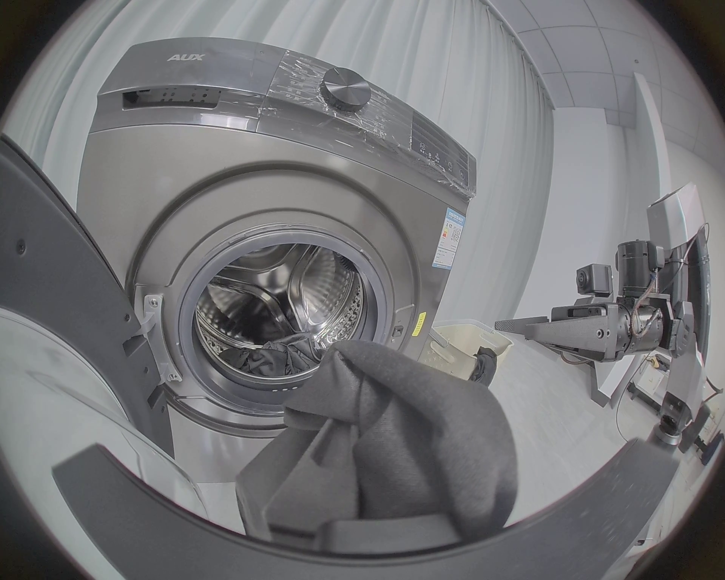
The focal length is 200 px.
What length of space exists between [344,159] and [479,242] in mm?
1210

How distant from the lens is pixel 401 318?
369mm

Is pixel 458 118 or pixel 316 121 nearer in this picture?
pixel 316 121

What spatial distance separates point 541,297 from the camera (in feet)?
5.49

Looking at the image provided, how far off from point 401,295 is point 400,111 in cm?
29.1

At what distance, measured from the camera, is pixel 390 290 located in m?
0.33

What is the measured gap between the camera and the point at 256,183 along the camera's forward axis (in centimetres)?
17.9

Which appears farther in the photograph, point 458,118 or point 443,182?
point 458,118

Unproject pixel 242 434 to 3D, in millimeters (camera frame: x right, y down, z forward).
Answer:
(-221, 268, 274)

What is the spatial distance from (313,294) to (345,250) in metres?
0.37

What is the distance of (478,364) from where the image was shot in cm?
54.9

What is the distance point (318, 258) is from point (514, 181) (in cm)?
153.1

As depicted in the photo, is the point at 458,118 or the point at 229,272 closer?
the point at 229,272

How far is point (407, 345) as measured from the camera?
0.40 metres

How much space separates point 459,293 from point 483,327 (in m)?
0.39

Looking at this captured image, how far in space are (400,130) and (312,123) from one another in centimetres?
12.0

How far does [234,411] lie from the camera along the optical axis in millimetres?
258

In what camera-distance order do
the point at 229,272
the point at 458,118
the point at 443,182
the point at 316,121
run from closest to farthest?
1. the point at 316,121
2. the point at 443,182
3. the point at 229,272
4. the point at 458,118

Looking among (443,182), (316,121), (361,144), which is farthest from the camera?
(443,182)

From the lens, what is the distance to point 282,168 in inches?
7.22

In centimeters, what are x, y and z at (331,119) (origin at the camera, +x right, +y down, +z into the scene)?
(-3.4, -18.7, 17.2)

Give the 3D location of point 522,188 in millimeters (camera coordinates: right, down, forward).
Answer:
(1296, -810, 1192)

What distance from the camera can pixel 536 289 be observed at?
5.667ft
